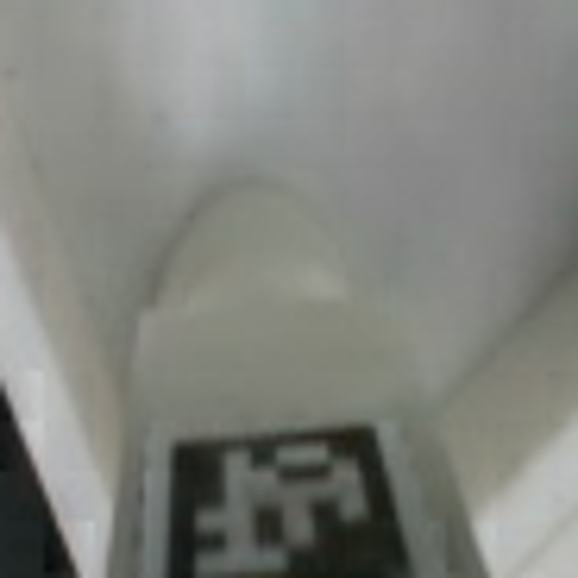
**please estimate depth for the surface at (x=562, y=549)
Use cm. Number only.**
13.6

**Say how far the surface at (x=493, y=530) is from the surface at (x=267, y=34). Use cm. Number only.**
5.2

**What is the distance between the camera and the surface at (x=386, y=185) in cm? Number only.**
15.3

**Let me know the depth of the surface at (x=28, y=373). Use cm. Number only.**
12.3

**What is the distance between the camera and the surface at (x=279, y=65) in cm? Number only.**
14.8

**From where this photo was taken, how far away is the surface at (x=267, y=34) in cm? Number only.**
14.7

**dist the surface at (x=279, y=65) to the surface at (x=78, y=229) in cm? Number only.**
3.3

